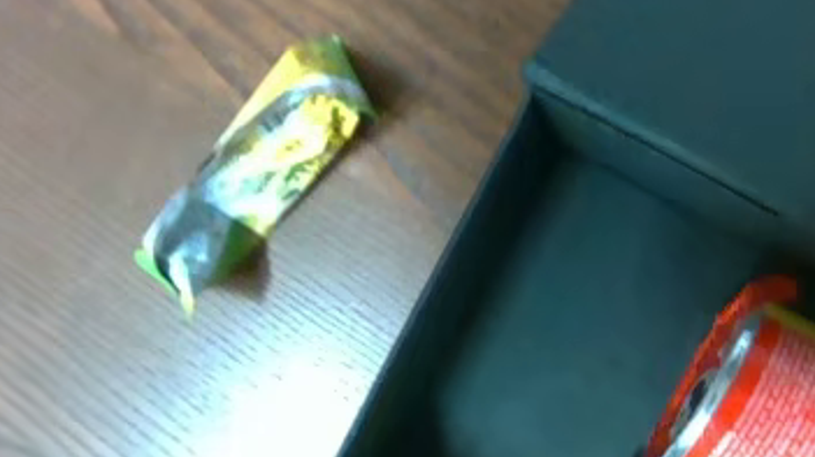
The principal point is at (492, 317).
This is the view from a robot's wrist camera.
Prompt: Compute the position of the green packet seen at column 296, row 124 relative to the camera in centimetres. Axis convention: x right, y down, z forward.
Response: -7.1, -7.0, 27.4

